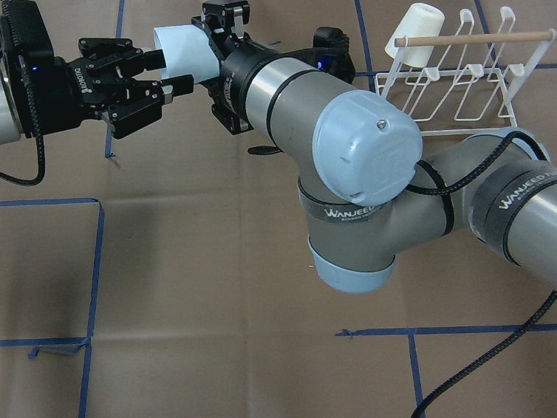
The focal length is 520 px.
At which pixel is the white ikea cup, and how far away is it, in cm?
(421, 20), 81.9 cm
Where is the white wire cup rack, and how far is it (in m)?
(472, 84), 0.949 m
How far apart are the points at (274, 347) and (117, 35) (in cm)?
68.2
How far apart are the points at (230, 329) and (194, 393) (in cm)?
10.7
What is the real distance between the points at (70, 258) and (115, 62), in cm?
41.6
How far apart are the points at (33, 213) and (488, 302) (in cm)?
75.7
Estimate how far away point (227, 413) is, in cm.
74.1
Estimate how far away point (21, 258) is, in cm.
86.2
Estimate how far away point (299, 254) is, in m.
0.84
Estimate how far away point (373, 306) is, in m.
0.80
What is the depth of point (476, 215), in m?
0.43
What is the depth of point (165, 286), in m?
0.83
